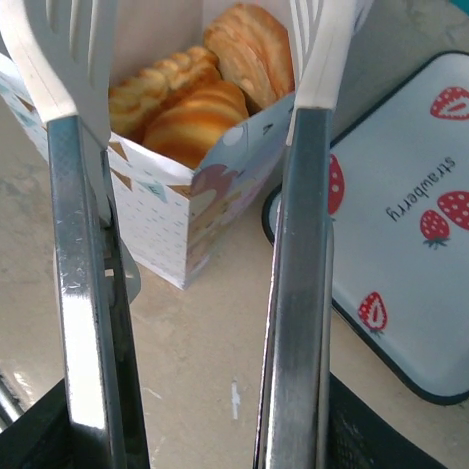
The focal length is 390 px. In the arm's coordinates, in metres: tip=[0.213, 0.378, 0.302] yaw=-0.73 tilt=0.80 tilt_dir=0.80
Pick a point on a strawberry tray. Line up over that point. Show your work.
Strawberry tray: at (419, 202)
Going straight down, the gripper lands at: (188, 367)
Gap right in the image ≈ 0.254 m
Gap up in the image ≈ 0.170 m
Image right, in the arm's axes = (cos(yaw), sin(yaw)) = (cos(-0.73), sin(-0.73)) = (0.745, -0.667)
Image up, in the arm's axes = (-sin(yaw), cos(yaw)) = (0.667, 0.745)
Move = gap right × image right + gap up × image up = 0.254 × (0.745, -0.667) + 0.170 × (0.667, 0.745) = (0.303, -0.043) m
New position = tip + move = (0.213, 0.378) + (0.303, -0.043) = (0.516, 0.335) m
Distance to move = √(0.303² + (-0.043)²) = 0.306 m
Lined up before the move (within 0.02 m)? 0.306 ≥ 0.02, so no
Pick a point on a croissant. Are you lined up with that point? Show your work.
Croissant: at (135, 102)
Going straight down, the gripper lands at: (188, 367)
Gap right in the image ≈ -0.038 m
Gap up in the image ≈ 0.176 m
Image right, in the arm's axes = (cos(yaw), sin(yaw)) = (cos(-0.73), sin(-0.73)) = (0.745, -0.667)
Image up, in the arm's axes = (-sin(yaw), cos(yaw)) = (0.667, 0.745)
Move = gap right × image right + gap up × image up = -0.038 × (0.745, -0.667) + 0.176 × (0.667, 0.745) = (0.089, 0.156) m
New position = tip + move = (0.213, 0.378) + (0.089, 0.156) = (0.302, 0.534) m
Distance to move = √(0.089² + 0.156²) = 0.180 m
Lined up (within 0.02 m)? 0.180 ≥ 0.02, so no
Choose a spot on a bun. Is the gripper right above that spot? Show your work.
Bun: at (186, 130)
Going straight down, the gripper lands at: (188, 367)
Gap right in the image ≈ -0.002 m
Gap up in the image ≈ 0.143 m
Image right, in the arm's axes = (cos(yaw), sin(yaw)) = (cos(-0.73), sin(-0.73)) = (0.745, -0.667)
Image up, in the arm's axes = (-sin(yaw), cos(yaw)) = (0.667, 0.745)
Move = gap right × image right + gap up × image up = -0.002 × (0.745, -0.667) + 0.143 × (0.667, 0.745) = (0.094, 0.108) m
New position = tip + move = (0.213, 0.378) + (0.094, 0.108) = (0.307, 0.486) m
Distance to move = √(0.094² + 0.108²) = 0.143 m
Lined up (within 0.02 m)? 0.143 ≥ 0.02, so no
